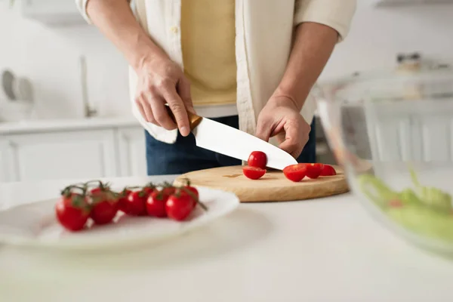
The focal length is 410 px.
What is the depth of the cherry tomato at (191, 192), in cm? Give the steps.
Endpoints: (182, 185), (195, 206)
Physical size ≈ 2.7 cm
Size in pixels = √((195 - 182)² + (206 - 185)²) = 25 px
Depth = focal length × physical size / size in pixels = 410 × 2.7 / 25 = 44.3 cm
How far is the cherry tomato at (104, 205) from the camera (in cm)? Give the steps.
Endpoints: (99, 180), (101, 224)
Physical size ≈ 4.5 cm
Size in pixels = √((101 - 99)² + (224 - 180)²) = 44 px
Depth = focal length × physical size / size in pixels = 410 × 4.5 / 44 = 41.9 cm
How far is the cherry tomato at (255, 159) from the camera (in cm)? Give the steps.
Endpoints: (247, 160), (267, 160)
Physical size ≈ 4.0 cm
Size in pixels = 267 - 247 = 20 px
Depth = focal length × physical size / size in pixels = 410 × 4.0 / 20 = 82.0 cm
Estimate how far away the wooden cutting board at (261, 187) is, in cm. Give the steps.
Endpoints: (175, 183), (347, 183)
Physical size ≈ 27.2 cm
Size in pixels = 347 - 175 = 172 px
Depth = focal length × physical size / size in pixels = 410 × 27.2 / 172 = 64.8 cm
